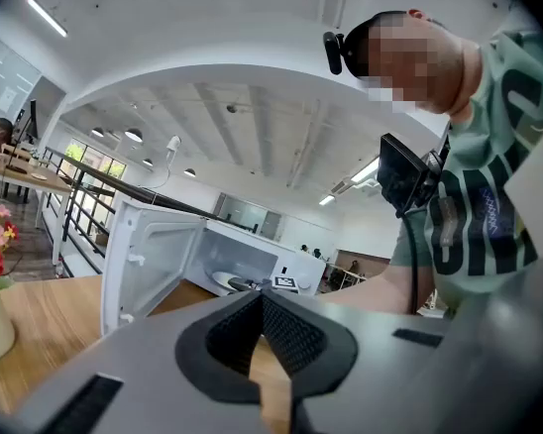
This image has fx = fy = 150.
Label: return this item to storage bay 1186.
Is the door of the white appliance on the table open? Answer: Yes, its door is swung open.
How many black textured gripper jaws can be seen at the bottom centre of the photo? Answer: There are two black gripper jaws.
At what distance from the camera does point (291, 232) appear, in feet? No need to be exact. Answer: 20 ft
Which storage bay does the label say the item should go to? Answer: The label says it should go to storage bay 1186.
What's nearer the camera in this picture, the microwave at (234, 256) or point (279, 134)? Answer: The microwave at (234, 256)
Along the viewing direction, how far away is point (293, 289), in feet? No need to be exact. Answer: 1 ft
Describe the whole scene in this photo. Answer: A white microwave stands open on a wooden table in a bright indoor space with a white beamed ceiling and hanging lamps. A person in a green patterned shirt leans in on the right, and black gripper jaws are in the foreground. Red and pink flowers show at the left edge, with a railing and windows behind.
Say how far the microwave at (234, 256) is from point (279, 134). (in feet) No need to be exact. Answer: 13 ft
